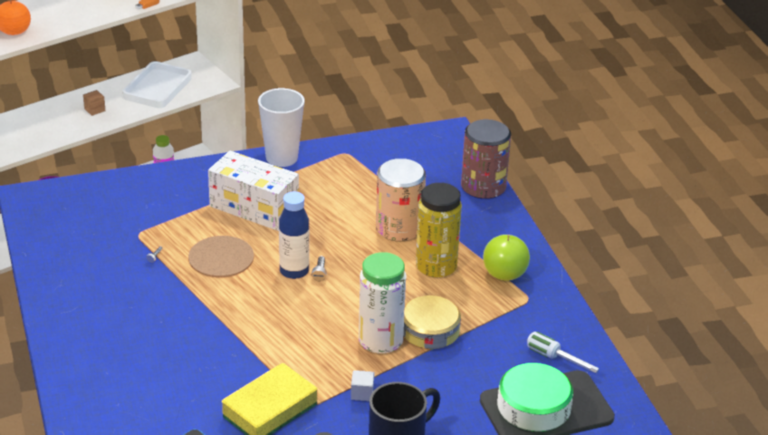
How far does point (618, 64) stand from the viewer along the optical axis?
4.043 meters

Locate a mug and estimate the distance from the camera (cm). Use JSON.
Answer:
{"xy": [400, 409], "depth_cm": 206.7}

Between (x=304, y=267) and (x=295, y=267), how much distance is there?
0.051 feet

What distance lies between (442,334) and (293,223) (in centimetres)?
27.6

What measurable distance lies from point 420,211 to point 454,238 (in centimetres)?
6.6

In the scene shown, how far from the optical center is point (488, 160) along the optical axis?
97.11 inches

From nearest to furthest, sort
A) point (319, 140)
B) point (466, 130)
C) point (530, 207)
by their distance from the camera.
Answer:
point (466, 130) → point (319, 140) → point (530, 207)

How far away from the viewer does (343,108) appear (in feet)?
12.584

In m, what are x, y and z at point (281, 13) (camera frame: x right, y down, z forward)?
(-0.277, -0.550, 4.208)

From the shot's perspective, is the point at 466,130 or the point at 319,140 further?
the point at 319,140

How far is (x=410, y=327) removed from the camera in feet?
7.225

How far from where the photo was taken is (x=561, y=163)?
3671 millimetres

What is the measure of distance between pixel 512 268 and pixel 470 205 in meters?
0.222

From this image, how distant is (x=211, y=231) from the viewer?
2420mm

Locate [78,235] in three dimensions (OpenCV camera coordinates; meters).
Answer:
(-0.471, 0.027, 2.407)

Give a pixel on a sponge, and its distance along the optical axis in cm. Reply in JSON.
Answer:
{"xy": [270, 401], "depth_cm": 207.2}

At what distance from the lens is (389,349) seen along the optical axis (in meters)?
2.194

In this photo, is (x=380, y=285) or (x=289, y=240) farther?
(x=289, y=240)

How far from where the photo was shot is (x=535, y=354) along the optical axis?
2215 millimetres
